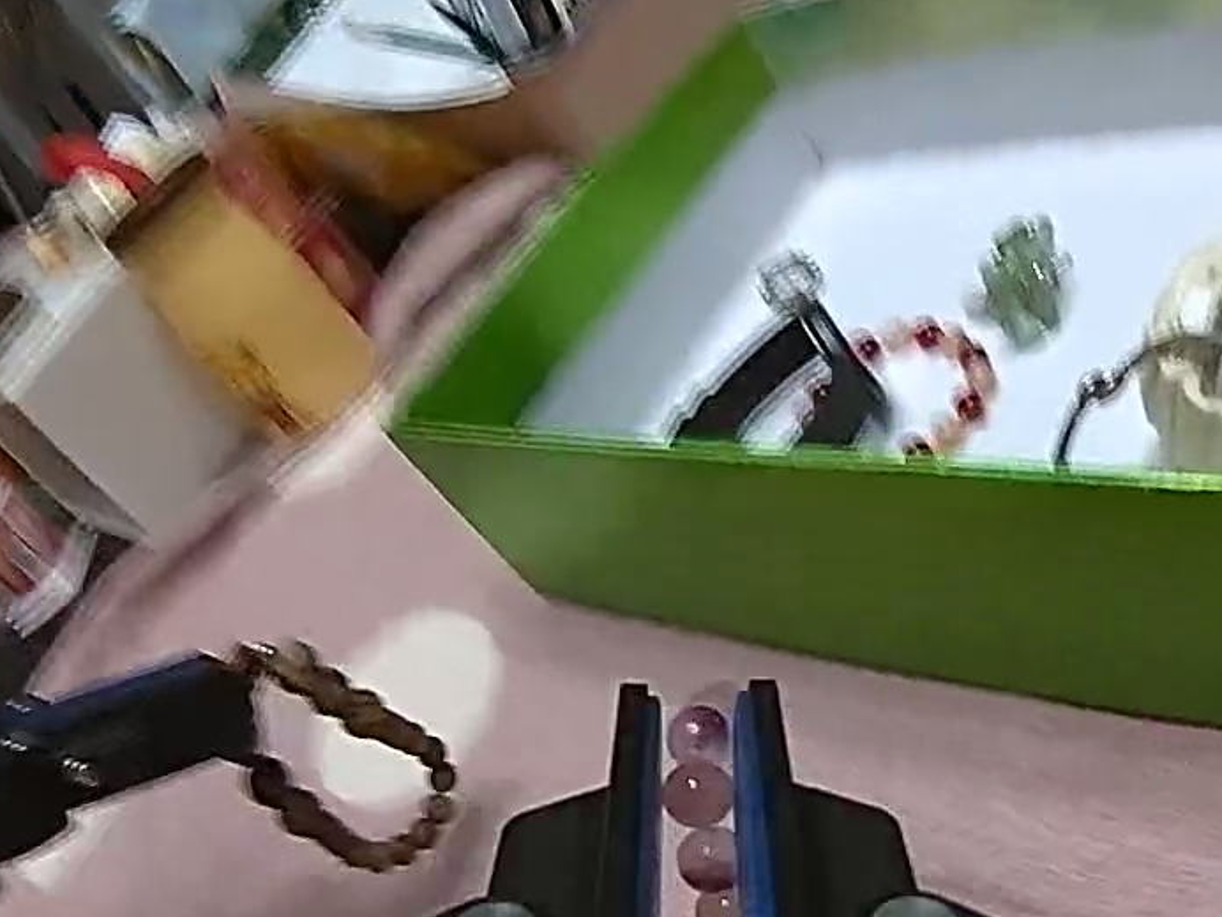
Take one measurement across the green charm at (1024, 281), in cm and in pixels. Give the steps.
True span ≈ 3.5 cm
Edges: (1007, 340), (1043, 218)
Apparent span = sqrt((1043 - 1007)^2 + (340 - 218)^2) = 127 px
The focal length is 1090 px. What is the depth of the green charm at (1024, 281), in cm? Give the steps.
Depth = focal length * true span / apparent span = 1090 * 3.5 / 127 = 30.0 cm
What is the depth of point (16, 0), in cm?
324.5
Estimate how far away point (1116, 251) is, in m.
0.292
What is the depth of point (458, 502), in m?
0.288
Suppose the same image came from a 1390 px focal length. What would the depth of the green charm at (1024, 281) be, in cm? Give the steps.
Depth = focal length * true span / apparent span = 1390 * 3.5 / 127 = 38.3 cm
